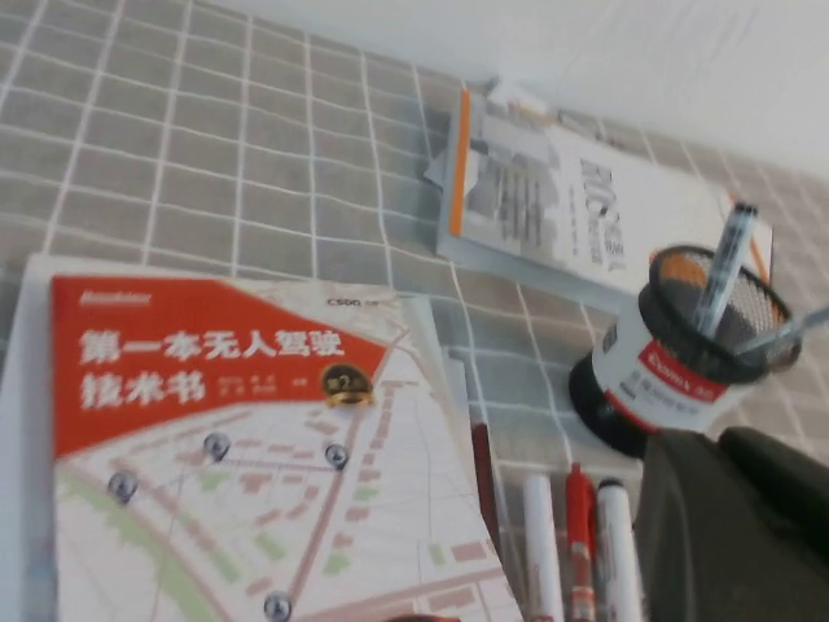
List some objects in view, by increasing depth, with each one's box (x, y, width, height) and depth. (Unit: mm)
1. white marker pen: [523, 474, 42, 148]; 363 mm
2. white marker pen: [597, 479, 47, 143]; 391 mm
3. red pen: [566, 463, 30, 159]; 418 mm
4. black mesh pen holder: [569, 246, 232, 211]; 422 mm
5. dark red pencil: [471, 424, 29, 132]; 431 mm
6. white book: [438, 91, 334, 221]; 566 mm

